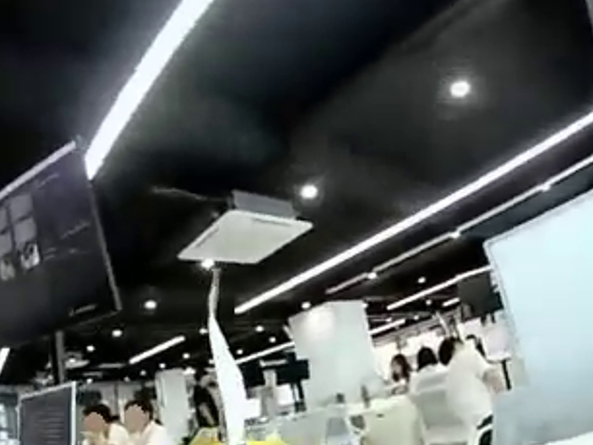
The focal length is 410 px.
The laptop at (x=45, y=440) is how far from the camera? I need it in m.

0.64 meters

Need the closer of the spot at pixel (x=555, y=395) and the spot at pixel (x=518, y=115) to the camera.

The spot at pixel (x=555, y=395)

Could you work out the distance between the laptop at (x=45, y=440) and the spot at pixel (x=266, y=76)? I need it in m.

2.35 meters

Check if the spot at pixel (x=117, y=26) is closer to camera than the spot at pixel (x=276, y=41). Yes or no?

Yes

